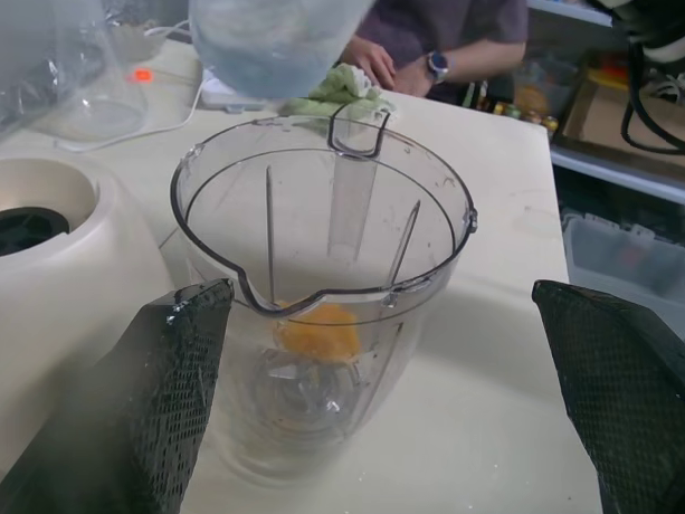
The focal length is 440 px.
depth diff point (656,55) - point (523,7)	-0.596 meters
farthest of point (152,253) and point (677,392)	Point (152,253)
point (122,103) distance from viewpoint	0.572 meters
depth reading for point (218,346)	0.093 meters
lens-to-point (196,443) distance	0.078 meters
